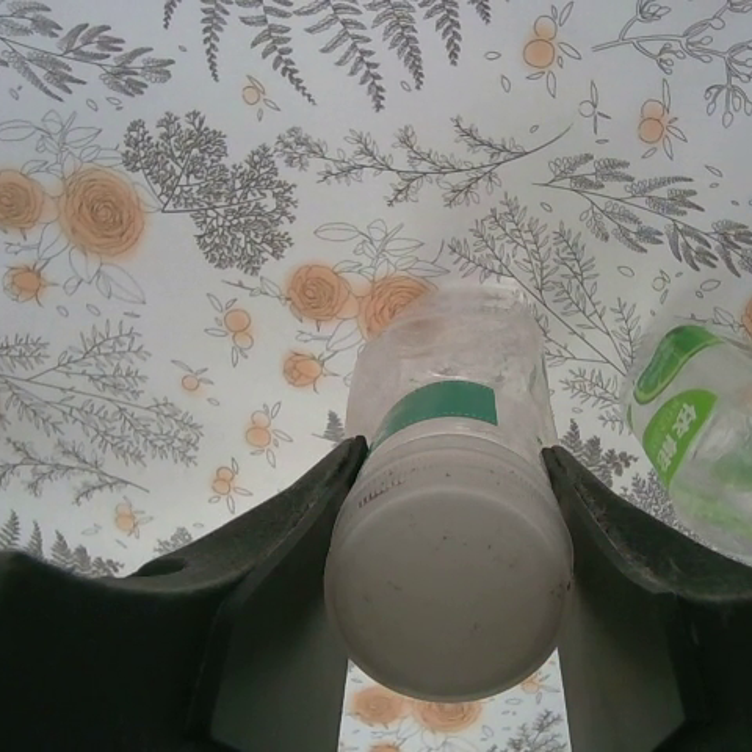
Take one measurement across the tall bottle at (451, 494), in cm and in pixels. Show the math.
Physical span ~ 3.6 cm
Edges: (350, 494), (552, 494)
Span in the image = 552 - 350 = 202 px
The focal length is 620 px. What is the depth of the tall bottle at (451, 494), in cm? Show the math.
Depth = focal length * physical span / span in the image = 620 * 3.6 / 202 = 11.0 cm
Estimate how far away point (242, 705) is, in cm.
6.7
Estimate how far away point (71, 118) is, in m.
0.27
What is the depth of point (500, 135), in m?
0.27
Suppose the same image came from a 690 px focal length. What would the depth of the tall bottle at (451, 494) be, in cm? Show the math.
Depth = focal length * physical span / span in the image = 690 * 3.6 / 202 = 12.3 cm
